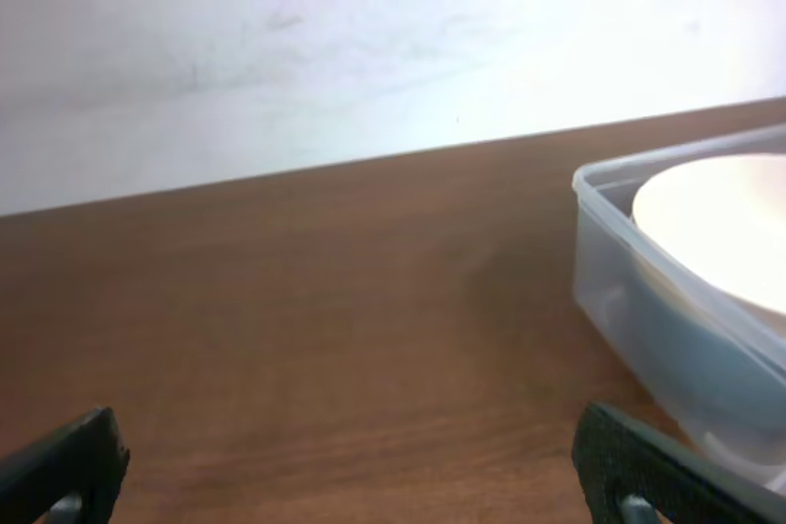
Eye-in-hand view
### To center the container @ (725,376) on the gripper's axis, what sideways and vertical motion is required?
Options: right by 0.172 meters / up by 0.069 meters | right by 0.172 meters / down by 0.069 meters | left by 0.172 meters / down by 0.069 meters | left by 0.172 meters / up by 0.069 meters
right by 0.172 meters / down by 0.069 meters

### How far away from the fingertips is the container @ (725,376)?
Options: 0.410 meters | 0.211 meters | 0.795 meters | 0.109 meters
0.211 meters

